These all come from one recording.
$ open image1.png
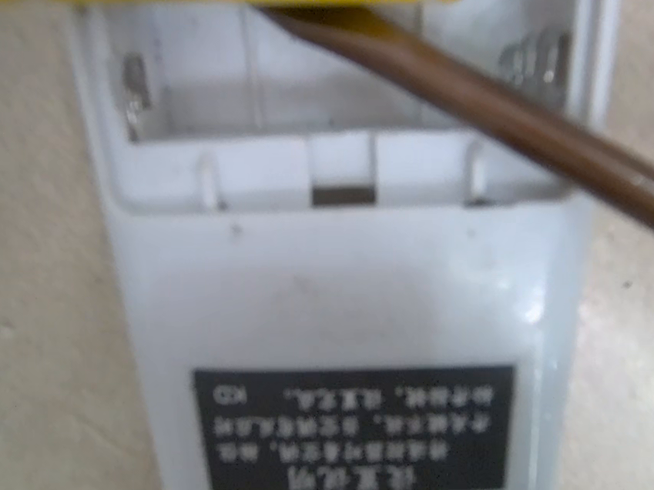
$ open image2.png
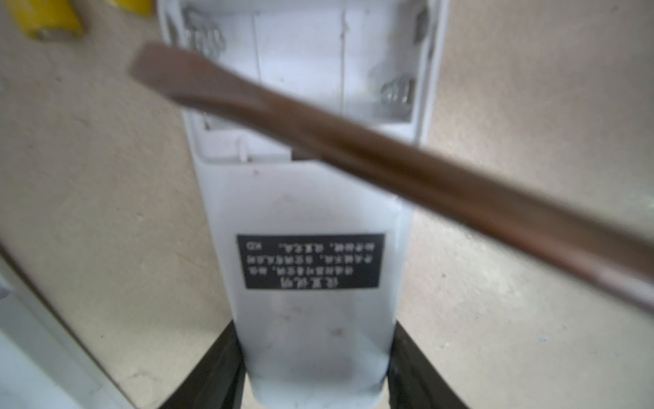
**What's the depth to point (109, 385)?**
9.6 centimeters

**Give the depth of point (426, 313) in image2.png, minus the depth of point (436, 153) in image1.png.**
2.5 centimeters

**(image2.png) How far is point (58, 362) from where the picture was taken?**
8.9 centimeters

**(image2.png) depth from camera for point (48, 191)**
6.3 centimeters

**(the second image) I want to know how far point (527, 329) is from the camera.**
8.4 centimeters

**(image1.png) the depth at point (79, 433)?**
7.3 centimeters

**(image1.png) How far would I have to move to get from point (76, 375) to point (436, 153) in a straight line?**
5.4 centimeters

